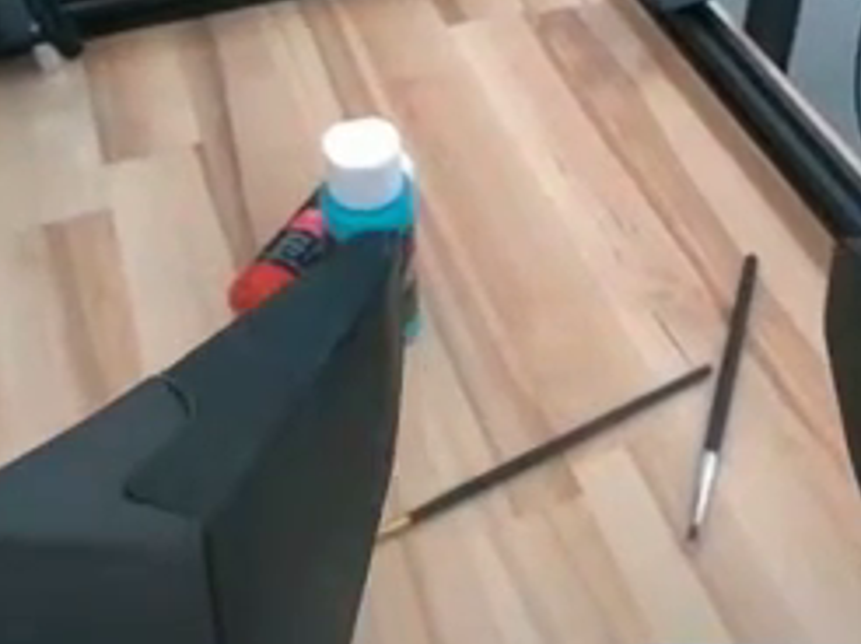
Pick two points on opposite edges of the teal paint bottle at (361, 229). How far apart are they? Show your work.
Actual span ~ 3.0 cm
Endpoints: (331, 230), (415, 228)
Span in pixels = sqrt((415 - 331)**2 + (230 - 228)**2) = 84 px
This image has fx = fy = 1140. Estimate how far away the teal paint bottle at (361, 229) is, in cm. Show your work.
Depth = focal length * actual span / span in pixels = 1140 * 3.0 / 84 = 40.7 cm
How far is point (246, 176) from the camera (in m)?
0.52
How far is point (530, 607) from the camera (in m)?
0.37
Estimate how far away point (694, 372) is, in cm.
44.3
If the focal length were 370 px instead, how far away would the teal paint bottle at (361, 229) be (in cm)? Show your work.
Depth = focal length * actual span / span in pixels = 370 * 3.0 / 84 = 13.2 cm
